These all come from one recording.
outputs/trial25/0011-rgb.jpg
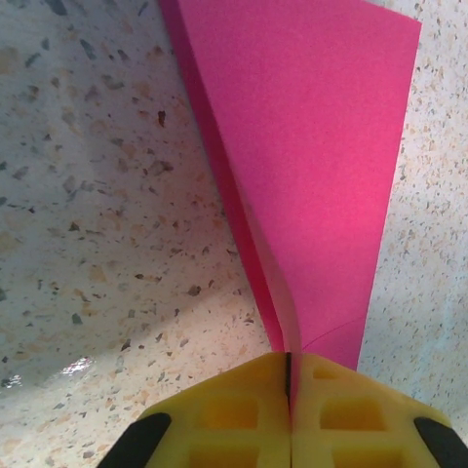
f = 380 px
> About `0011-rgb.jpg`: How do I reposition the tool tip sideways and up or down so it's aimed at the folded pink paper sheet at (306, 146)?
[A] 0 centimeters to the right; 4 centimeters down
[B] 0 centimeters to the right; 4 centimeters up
[B]
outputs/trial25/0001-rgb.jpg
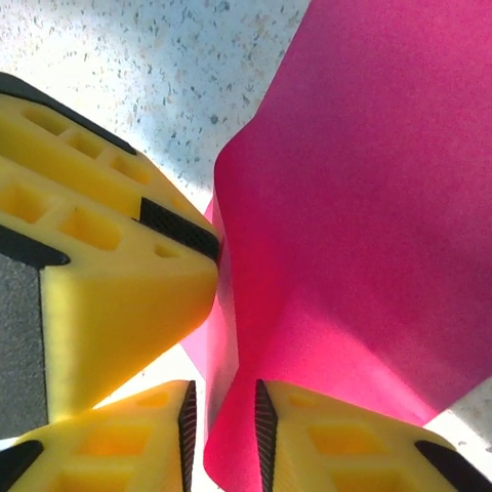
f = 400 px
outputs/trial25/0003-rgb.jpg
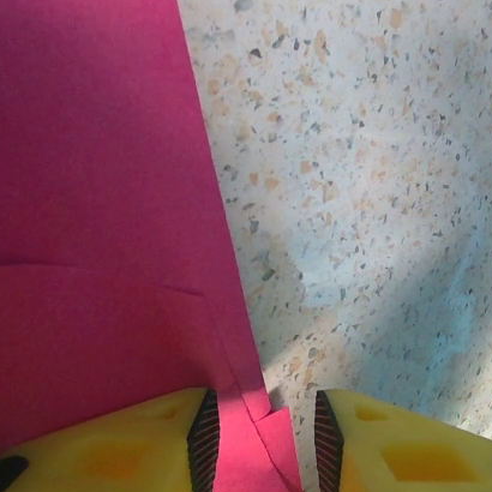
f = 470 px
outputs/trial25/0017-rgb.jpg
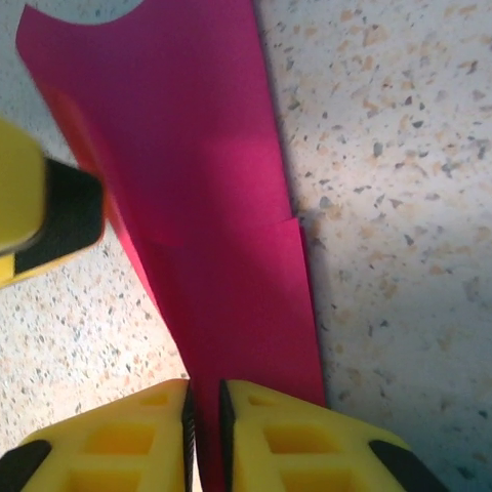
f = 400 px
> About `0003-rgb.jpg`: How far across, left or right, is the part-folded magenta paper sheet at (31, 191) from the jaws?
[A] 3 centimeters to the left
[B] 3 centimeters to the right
[A]
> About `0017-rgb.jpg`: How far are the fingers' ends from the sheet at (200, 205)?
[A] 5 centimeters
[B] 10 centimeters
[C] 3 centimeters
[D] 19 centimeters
[A]
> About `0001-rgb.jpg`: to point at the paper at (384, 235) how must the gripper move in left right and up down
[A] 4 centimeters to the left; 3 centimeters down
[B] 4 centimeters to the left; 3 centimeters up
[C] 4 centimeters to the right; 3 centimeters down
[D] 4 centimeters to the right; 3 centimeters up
[D]
